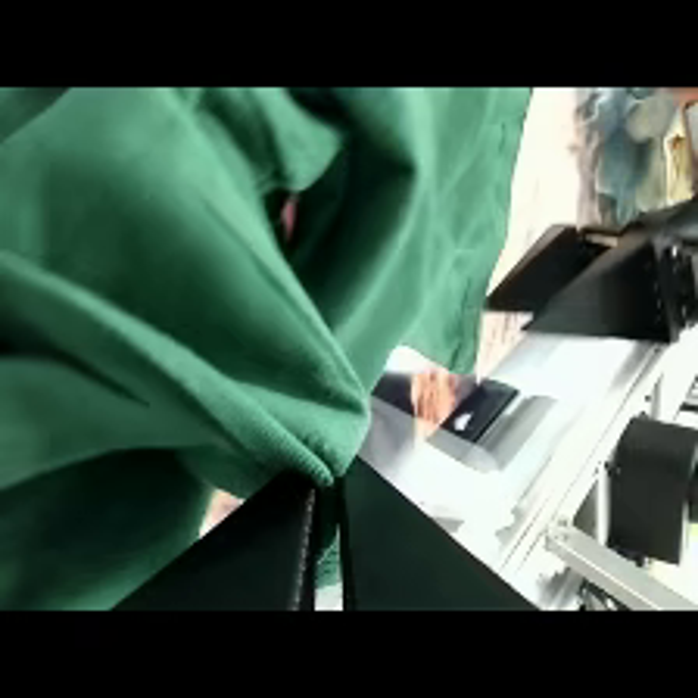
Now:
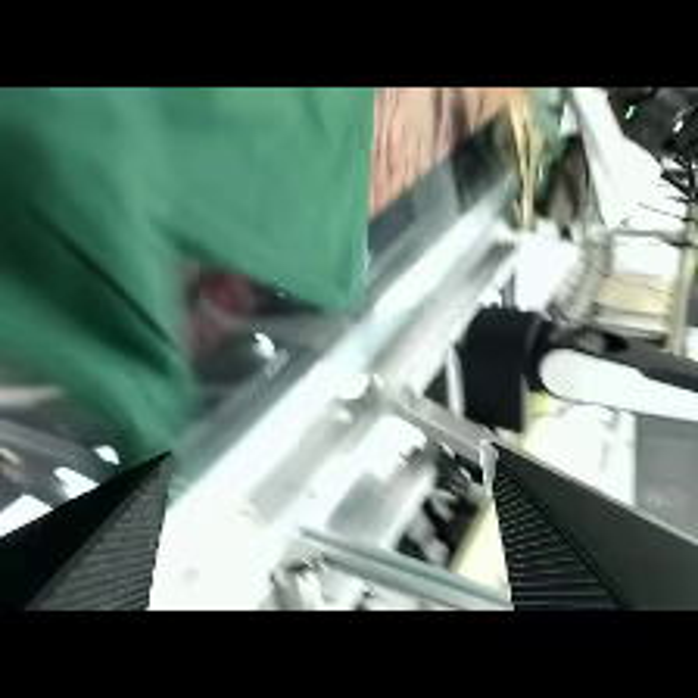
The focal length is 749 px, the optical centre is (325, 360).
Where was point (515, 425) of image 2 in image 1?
[673, 556]
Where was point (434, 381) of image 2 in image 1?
[582, 506]
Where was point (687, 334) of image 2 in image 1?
out of view
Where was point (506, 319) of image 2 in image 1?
[664, 439]
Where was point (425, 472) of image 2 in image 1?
[567, 601]
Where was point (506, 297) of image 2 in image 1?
[652, 404]
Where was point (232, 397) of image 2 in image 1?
hidden
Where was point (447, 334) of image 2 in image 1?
[598, 455]
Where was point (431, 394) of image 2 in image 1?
[579, 518]
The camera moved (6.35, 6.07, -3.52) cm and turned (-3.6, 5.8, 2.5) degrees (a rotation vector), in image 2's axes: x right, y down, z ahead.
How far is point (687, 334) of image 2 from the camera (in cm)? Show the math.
Match in image 1: out of view, so can't triangulate
Depth by eye ≈ 294.6 cm
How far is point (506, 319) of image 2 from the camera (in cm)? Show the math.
Match in image 1: (664, 439)
Lens distortion: small
With the camera's turn undone = (664, 439) rotated by (3.6, -5.8, -2.5) degrees = (577, 377)
Disparity in x = 577 - 506 = 71 px
Pixels from centre = 577 - 325 = 252 px
Depth = (focal length × move right - pixels from centre × move ahead) / disparity = (749 × 6.35 - 252 × (-3.52)) / 71 = (4756.15 - (-887.04)) / 71 = 5643.19 / 71 = 79.5 cm
